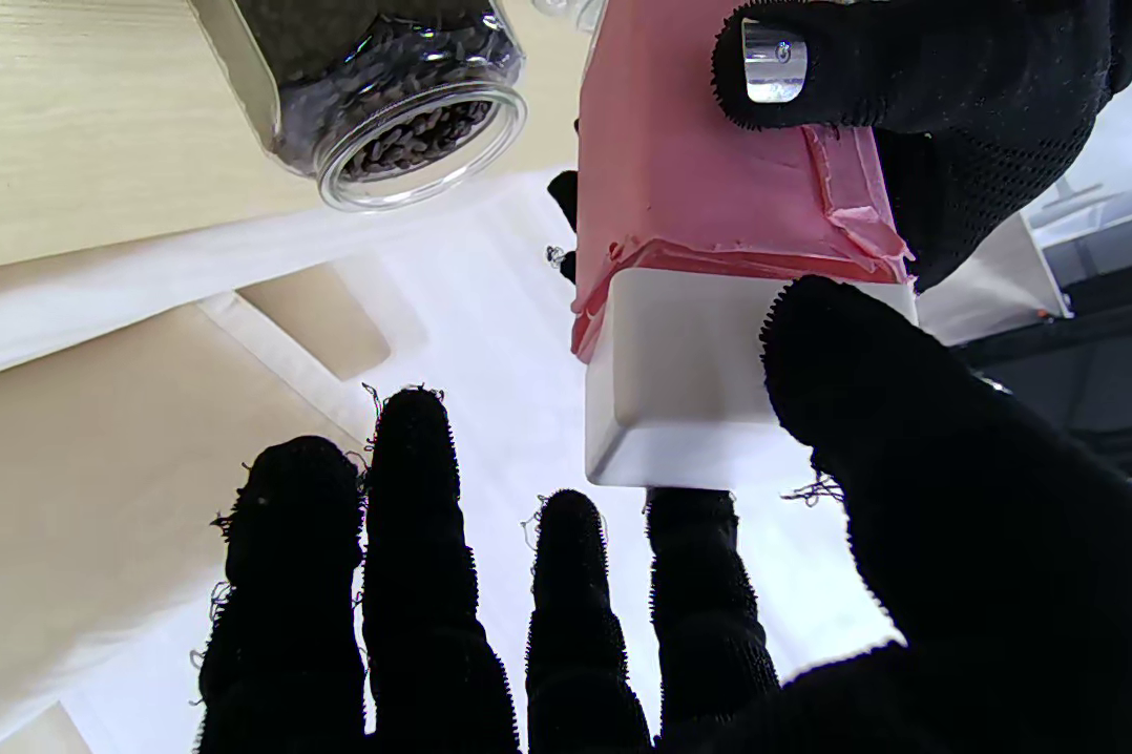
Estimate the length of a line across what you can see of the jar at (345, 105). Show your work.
Physical size ≈ 11.2 cm
Edges: (242, 105), (525, 105)
Apparent size = 525 - 242 = 283 px
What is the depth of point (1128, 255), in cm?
352.2
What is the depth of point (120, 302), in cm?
45.1
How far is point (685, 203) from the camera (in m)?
0.119
